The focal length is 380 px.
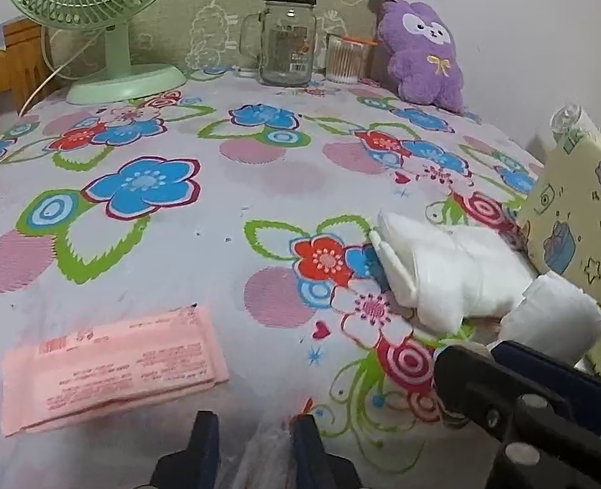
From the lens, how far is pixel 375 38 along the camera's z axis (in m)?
0.621

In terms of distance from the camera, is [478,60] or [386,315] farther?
[478,60]

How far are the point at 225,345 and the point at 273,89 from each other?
1.426 feet

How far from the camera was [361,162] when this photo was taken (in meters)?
0.318

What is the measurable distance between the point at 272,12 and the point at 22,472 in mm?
552

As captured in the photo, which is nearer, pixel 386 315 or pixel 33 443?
pixel 33 443

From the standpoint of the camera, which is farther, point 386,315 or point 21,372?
point 386,315

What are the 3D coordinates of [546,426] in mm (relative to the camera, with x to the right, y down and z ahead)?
(57, 36, 66)

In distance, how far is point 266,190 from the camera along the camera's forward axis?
25.7 centimetres

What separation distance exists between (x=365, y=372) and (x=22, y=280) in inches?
7.04

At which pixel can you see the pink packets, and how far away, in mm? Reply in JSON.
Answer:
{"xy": [111, 369], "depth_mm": 122}

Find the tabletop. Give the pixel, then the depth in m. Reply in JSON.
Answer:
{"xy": [186, 214], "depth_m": 0.223}

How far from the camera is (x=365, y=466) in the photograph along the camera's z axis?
0.115m

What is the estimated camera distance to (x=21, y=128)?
0.362 meters

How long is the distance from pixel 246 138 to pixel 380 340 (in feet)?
0.764

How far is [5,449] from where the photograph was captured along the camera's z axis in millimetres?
94

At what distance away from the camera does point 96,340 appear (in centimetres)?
13.0

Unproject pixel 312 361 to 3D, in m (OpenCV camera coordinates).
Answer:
(0.005, 0.046, 0.149)

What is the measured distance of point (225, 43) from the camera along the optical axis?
1.929ft
